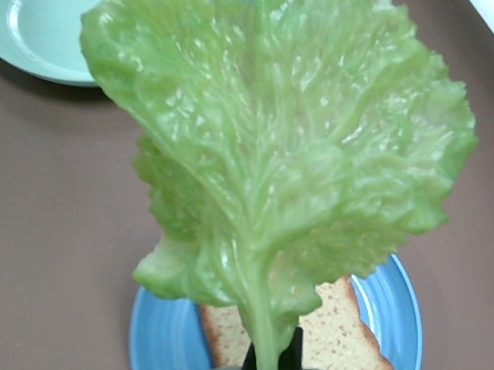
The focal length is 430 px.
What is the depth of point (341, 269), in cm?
13.8
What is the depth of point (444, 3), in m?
0.519
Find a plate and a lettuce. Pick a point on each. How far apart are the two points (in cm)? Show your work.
Plate: at (166, 346), depth ≈ 29.0 cm
Lettuce: at (284, 130), depth ≈ 11.8 cm
Gap in the image plane ≈ 14.9 cm
Depth gap = 29.0 − 11.8 = 17.2 cm
Total distance = √(gap in the image plane² + depth gap²) = √(14.9² + 17.2²) = 22.8 cm
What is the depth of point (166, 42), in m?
0.115
